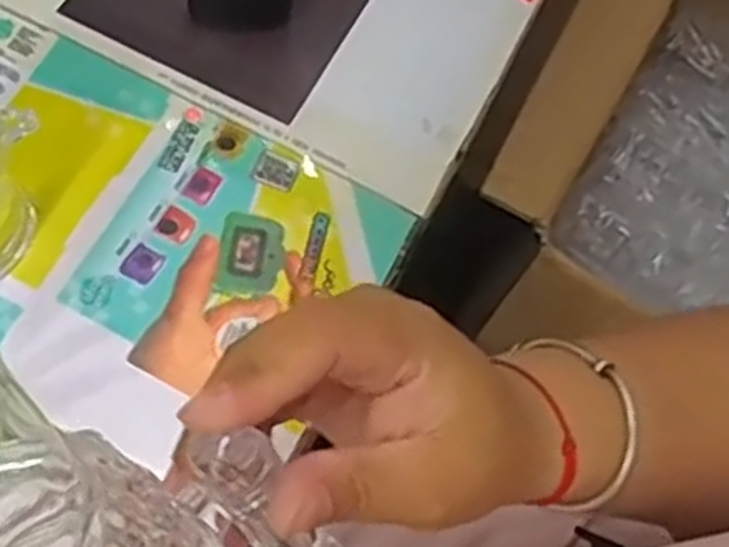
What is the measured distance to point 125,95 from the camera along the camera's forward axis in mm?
491

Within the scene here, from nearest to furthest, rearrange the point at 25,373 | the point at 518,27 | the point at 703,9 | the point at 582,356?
the point at 582,356, the point at 25,373, the point at 518,27, the point at 703,9

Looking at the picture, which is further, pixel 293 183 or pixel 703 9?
pixel 703 9

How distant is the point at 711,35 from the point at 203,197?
0.578 m

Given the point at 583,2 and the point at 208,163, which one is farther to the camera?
the point at 583,2

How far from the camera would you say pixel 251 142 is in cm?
49.5

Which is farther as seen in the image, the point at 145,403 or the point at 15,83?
the point at 15,83

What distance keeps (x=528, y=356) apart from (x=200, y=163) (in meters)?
0.203

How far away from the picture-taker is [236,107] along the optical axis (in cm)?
50.1

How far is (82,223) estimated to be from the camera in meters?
0.461

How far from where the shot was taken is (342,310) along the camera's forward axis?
26.5 centimetres

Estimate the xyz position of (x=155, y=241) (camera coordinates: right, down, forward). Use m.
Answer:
(-0.103, -0.015, 0.464)

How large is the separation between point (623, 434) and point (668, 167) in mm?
511

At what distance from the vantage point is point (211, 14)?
1.663 ft

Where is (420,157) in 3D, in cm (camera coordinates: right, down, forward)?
(2.9, -6.2, 51.4)

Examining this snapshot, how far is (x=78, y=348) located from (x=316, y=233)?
0.428ft

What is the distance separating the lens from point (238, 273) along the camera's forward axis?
46.4cm

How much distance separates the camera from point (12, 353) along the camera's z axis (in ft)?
1.395

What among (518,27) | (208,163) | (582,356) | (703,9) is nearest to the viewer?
(582,356)

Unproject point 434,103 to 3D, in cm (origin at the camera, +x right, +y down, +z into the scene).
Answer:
(3.7, -9.2, 52.6)

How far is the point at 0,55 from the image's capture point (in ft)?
1.607

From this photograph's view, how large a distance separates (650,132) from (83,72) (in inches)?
20.57

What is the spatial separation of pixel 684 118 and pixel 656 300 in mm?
171
